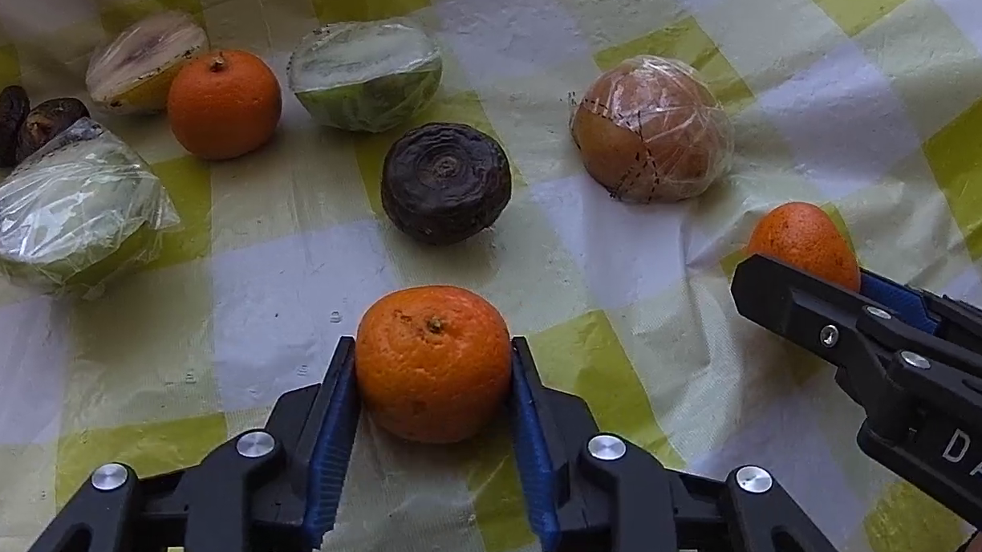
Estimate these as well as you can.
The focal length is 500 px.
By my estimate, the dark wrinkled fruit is 15 cm from the camera.
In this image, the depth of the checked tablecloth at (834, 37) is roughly 15 cm.
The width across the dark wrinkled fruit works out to 4 cm.
